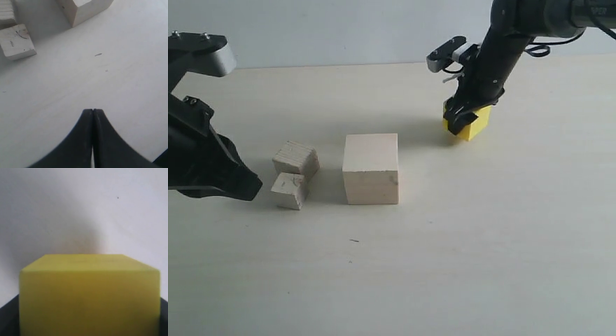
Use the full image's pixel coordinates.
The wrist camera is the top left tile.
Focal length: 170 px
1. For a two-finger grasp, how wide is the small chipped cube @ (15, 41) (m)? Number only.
0.04
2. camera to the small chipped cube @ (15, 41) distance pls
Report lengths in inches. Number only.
10
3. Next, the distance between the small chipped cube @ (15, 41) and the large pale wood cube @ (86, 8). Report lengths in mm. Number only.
110
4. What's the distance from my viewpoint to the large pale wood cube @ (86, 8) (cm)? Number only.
25
